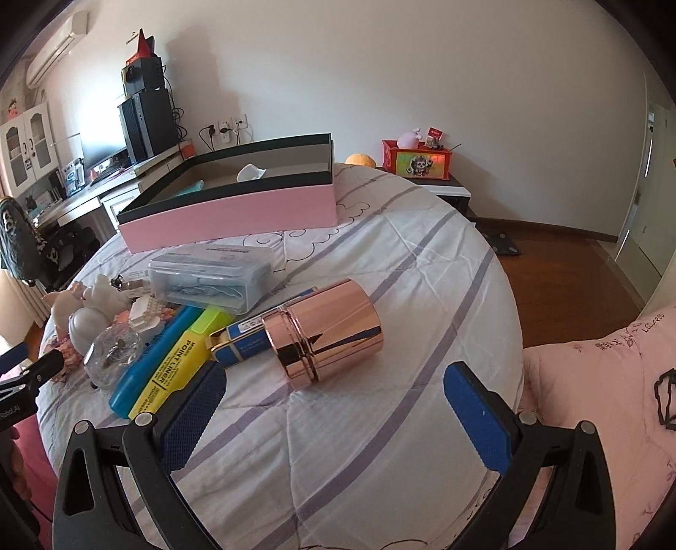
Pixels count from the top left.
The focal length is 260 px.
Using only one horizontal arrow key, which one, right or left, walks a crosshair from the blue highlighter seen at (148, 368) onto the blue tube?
right

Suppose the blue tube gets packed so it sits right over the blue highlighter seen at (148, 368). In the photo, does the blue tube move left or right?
left

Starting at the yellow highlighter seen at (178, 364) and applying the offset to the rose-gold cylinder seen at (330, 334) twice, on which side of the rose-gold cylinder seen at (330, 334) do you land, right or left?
right

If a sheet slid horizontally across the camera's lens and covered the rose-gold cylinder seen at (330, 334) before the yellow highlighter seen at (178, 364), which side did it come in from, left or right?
right

